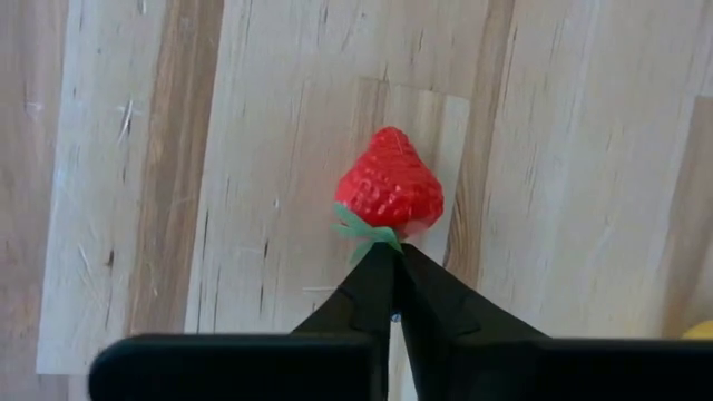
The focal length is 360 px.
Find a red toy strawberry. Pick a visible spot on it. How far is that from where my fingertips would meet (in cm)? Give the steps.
Where the fingertips would meet: at (392, 267), depth ≈ 11.0 cm
Red toy strawberry: at (389, 183), depth ≈ 10.2 cm
Ahead = object depth − fingertip depth = 10.2 − 11.0 = -0.8 cm
Right of the fingertips ≈ -0.2 cm
Down from the fingertips ≈ -2.5 cm
Total distance = √(ahead² + right² + down²) = √((-0.8)² + (-0.2)² + (-2.5)²) = 2.6 cm
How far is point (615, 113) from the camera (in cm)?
13.8
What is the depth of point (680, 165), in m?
0.145
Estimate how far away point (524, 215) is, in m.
0.137
